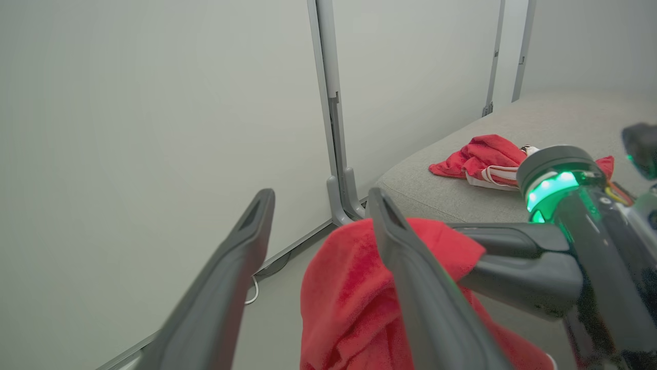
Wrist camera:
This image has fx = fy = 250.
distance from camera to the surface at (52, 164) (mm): 416
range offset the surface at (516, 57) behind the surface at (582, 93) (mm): 293
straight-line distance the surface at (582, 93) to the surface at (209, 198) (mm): 1365
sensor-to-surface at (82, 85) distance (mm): 413
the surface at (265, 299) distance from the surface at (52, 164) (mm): 589
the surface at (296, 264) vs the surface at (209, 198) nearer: surface at (209, 198)
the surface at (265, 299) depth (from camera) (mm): 745
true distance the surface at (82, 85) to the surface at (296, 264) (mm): 709
